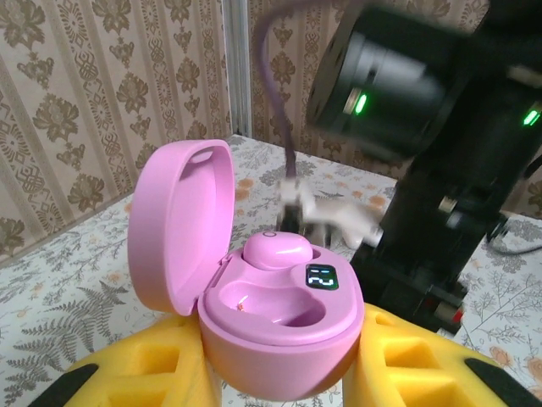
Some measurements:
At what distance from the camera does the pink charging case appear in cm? Around 8.1 centimeters
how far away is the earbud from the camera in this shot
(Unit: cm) Around 9.4 centimeters
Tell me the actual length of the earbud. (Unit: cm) Around 2.1 centimeters
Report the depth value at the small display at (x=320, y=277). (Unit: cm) Around 8.7 centimeters
